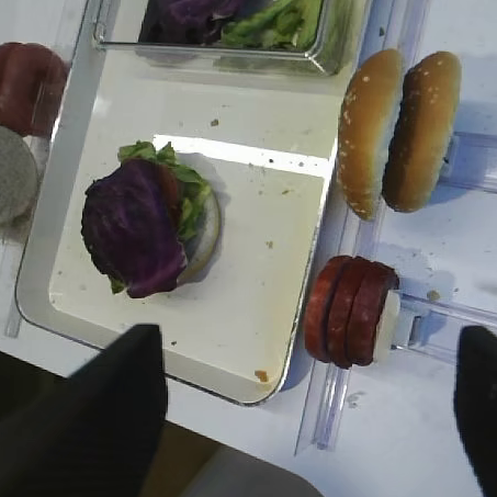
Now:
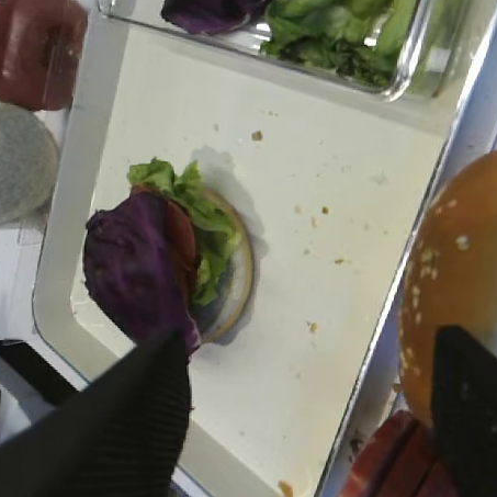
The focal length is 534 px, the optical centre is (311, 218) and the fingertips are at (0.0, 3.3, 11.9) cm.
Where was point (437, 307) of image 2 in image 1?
[360, 109]
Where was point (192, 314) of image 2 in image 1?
[180, 240]
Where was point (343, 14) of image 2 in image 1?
[272, 34]
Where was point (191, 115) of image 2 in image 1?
[159, 119]
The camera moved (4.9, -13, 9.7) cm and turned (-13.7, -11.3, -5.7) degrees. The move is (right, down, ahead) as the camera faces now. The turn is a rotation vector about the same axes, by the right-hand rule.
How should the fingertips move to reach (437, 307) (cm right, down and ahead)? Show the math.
In image 1: (360, 109)
Lens distortion: small
Without the rotation = (360, 109) rotated by (13.7, 11.3, 5.7) degrees = (498, -30)
Disparity in y = -30 - 307 = -337 px
Pixels from centre = -30 - 218 = -248 px
Depth = (focal length * move down - pixels from centre * move ahead) / disparity = (534 * (-13) - (-248) * 9.7) / (-337) = (-6942 - (-2405.6)) / (-337) = -4536.4 / (-337) = 13.5 cm
Right of the camera = (x - centre x) * depth / focal length = (437 - 311) * 13.5 / 534 = 3.2 cm
Down from the camera = (y - centre y) * depth / focal length = (307 - 218) * 13.5 / 534 = 2.2 cm
Offset = (right, down, depth) - fingertips = (3.2, 2.2, 13.5) - (0.0, 3.3, 11.9) = (3.2, -1.1, 1.6) cm
Is that point where the fingertips would close? no
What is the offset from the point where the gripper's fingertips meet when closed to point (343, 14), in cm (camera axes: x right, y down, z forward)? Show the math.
In image 1: (272, 34)
Lens distortion: small
Without the rotation = (272, 34) rotated by (13.7, 11.3, 5.7) degrees = (408, -126)
Disparity in y = -126 - 14 = -140 px
Pixels from centre = -126 - 218 = -344 px
Depth = (focal length * move down - pixels from centre * move ahead) / disparity = (534 * (-13) - (-344) * 9.7) / (-140) = (-6942 - (-3336.8)) / (-140) = -3605.2 / (-140) = 25.8 cm
Right of the camera = (x - centre x) * depth / focal length = (343 - 311) * 25.8 / 534 = 1.5 cm
Down from the camera = (y - centre y) * depth / focal length = (14 - 218) * 25.8 / 534 = -9.9 cm
Offset = (right, down, depth) - fingertips = (1.5, -9.9, 25.8) - (0.0, 3.3, 11.9) = (1.5, -13.2, 13.9) cm
Is that point where the fingertips would close? no
